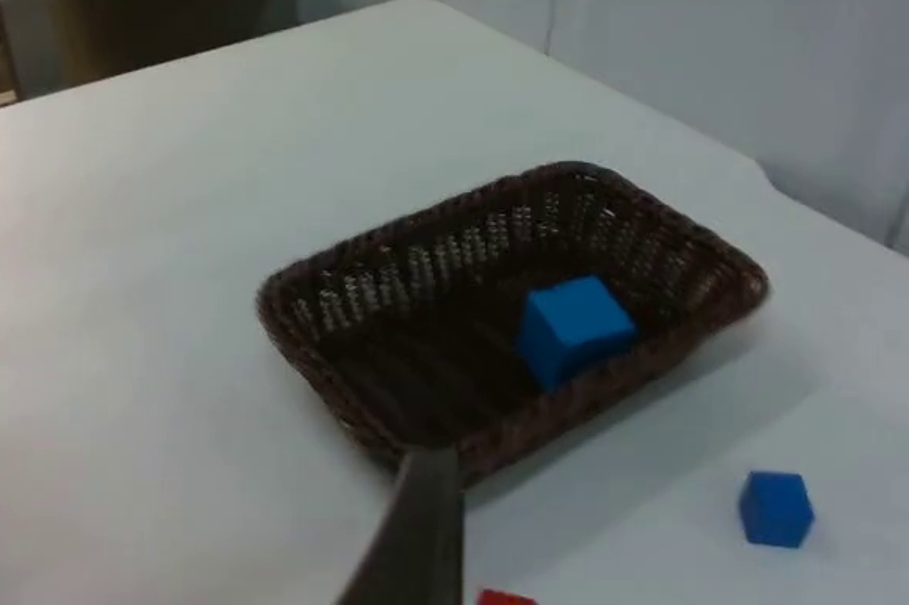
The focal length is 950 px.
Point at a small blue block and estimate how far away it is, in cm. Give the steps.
Pixel: (775, 507)
Edges: (772, 544), (780, 473)
Size in pixels = sqrt((780 - 772)^2 + (544 - 473)^2) = 71 px
Physical size: about 3.9 cm
Distance from the camera = focal length * physical size / size in pixels = 950 * 3.9 / 71 = 52.2 cm
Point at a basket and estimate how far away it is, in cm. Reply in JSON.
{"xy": [396, 322], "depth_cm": 65.0}
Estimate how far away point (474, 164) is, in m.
0.842
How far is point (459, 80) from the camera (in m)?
0.970
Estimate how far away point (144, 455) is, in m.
0.568
